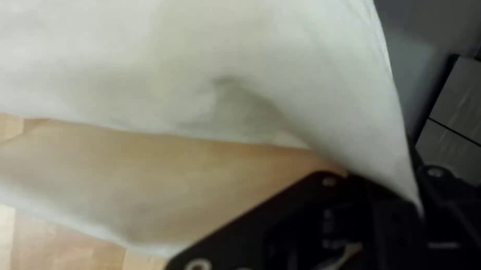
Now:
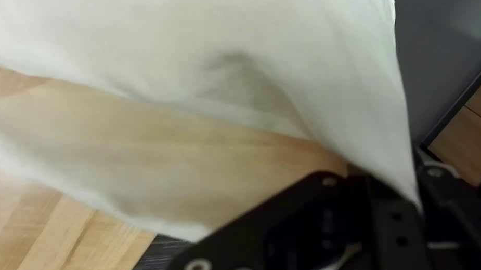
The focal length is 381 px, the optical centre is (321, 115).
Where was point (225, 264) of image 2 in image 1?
on the gripper
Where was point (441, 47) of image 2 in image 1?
out of view
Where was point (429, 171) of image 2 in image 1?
on the gripper
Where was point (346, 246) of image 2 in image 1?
on the gripper
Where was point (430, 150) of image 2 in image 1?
out of view
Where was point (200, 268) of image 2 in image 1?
on the gripper
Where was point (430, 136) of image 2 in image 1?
out of view
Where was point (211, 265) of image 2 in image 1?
on the gripper
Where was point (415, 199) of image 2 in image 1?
on the gripper
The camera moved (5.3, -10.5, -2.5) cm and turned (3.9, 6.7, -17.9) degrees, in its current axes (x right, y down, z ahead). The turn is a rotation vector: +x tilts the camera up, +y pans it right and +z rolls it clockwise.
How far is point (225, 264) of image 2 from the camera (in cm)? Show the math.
In image 1: it moves with the camera, so can't triangulate
Estimated depth ≈ 8.4 cm
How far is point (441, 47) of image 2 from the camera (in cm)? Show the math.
In image 1: out of view, so can't triangulate
Estimated depth ≈ 189.7 cm
